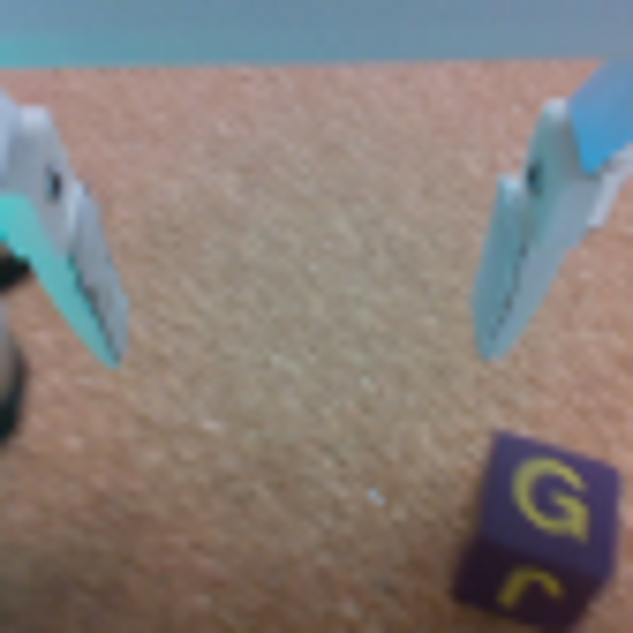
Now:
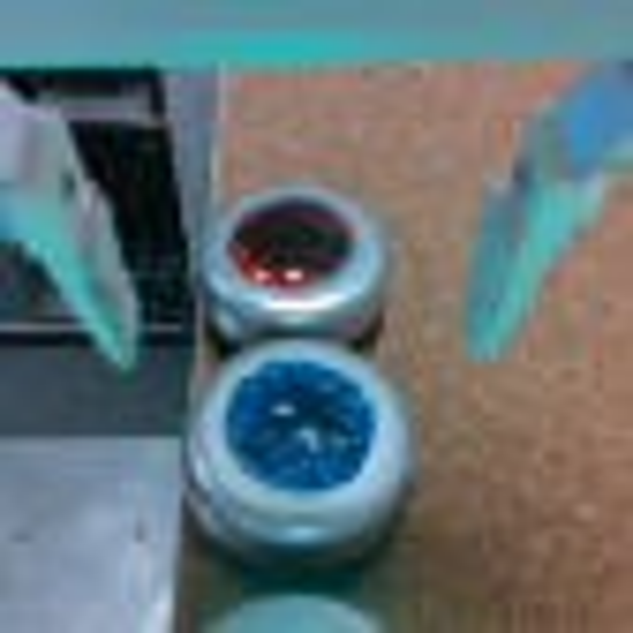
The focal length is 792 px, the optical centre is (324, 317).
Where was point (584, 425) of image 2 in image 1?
[231, 349]
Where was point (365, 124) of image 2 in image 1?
[92, 84]
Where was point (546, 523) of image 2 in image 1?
[164, 435]
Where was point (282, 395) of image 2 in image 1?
out of view
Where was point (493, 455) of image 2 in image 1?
[130, 376]
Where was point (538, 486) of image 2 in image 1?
[167, 402]
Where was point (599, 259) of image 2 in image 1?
[290, 206]
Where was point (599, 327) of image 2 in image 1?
[273, 264]
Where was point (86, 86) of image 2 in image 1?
out of view
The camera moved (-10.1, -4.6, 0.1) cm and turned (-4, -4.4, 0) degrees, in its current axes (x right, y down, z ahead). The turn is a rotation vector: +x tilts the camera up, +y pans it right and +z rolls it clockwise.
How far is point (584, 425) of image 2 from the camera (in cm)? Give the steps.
Same point in image 1: (231, 349)
Lens distortion: small
Corrected for the turn = (231, 349) rotated by (4, 4.4, 0) degrees = (292, 294)
Parallax in x = 292 - 584 = -292 px
Pixels from centre = 292 - 324 = -32 px
Depth = (focal length * move right - pixels from centre * move ahead) / parallax = (792 * (-10.1) - (-32) * 0.1) / (-292) = (-7999.2 - (-3.2)) / (-292) = -7996 / (-292) = 27.4 cm
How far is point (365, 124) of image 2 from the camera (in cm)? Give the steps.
Same point in image 1: (92, 84)
Lens distortion: small
Corrected for the turn = (92, 84) rotated by (4, 4.4, 0) degrees = (152, 28)
Parallax in x = 152 - 365 = -213 px
Pixels from centre = 152 - 324 = -172 px
Depth = (focal length * move right - pixels from centre * move ahead) / parallax = (792 * (-10.1) - (-172) * 0.1) / (-213) = (-7999.2 - (-17.2)) / (-213) = -7982 / (-213) = 37.5 cm
